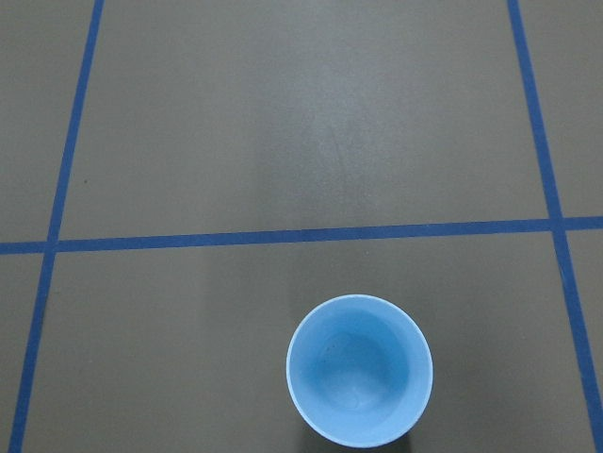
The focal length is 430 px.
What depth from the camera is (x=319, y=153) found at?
0.365m

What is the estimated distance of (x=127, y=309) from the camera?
0.336 m

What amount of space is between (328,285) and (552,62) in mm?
274

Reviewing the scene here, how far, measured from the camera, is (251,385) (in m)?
0.311

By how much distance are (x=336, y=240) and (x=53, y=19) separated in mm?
370

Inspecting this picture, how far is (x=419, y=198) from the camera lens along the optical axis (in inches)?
13.59

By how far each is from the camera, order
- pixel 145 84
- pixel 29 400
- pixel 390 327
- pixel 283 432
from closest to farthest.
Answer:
pixel 390 327, pixel 283 432, pixel 29 400, pixel 145 84

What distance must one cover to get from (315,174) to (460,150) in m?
0.120

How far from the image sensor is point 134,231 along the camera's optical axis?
1.170 ft

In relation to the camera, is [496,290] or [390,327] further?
[496,290]

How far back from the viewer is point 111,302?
1.113 ft

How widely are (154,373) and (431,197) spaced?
0.818ft

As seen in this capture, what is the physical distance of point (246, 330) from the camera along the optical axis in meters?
0.323

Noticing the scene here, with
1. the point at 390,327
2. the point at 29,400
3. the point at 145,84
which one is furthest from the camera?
the point at 145,84

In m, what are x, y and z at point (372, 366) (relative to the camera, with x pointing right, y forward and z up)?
(0.050, 0.306, -0.100)

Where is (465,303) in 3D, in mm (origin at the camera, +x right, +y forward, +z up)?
(120, 317, -57)

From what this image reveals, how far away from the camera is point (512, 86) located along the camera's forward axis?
1.214ft

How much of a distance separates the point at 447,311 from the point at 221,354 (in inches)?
6.59

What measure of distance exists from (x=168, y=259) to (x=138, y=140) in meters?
0.115

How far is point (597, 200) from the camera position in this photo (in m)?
0.333

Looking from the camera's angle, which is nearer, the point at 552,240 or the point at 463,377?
the point at 463,377

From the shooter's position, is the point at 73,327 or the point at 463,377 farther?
the point at 73,327

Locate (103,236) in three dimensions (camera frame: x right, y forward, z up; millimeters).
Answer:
(-163, 358, -9)
